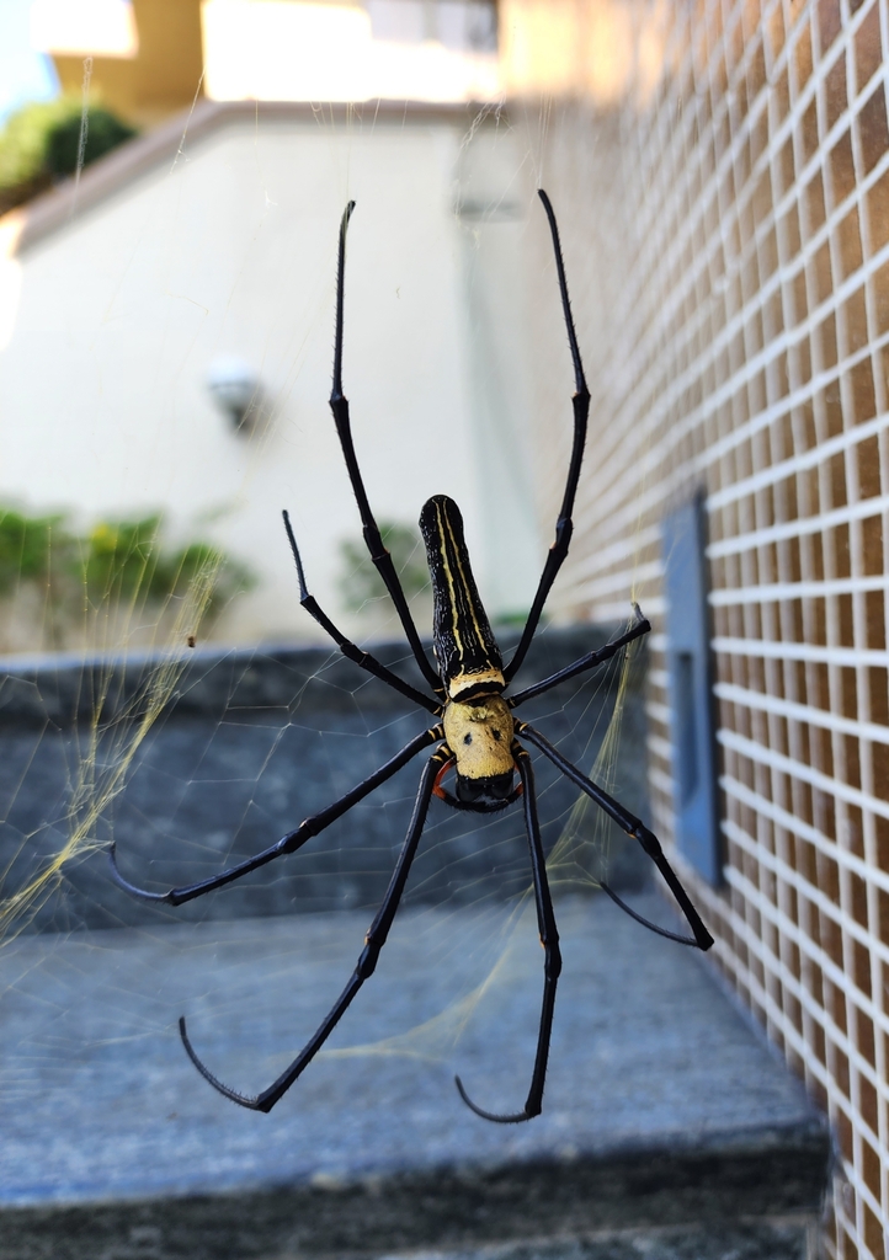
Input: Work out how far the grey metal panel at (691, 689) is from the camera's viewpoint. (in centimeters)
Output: The camera is 29.0 cm from the grey metal panel at (691, 689).
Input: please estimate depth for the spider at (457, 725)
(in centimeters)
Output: It's roughly 19.0 cm from the lens.
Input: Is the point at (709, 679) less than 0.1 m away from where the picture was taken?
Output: no
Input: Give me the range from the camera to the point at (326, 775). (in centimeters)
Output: 31.7 cm.
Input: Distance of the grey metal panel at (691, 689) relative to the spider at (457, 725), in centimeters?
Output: I'd say 12.1 cm.
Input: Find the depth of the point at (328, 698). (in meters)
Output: Estimated at 0.318 m.
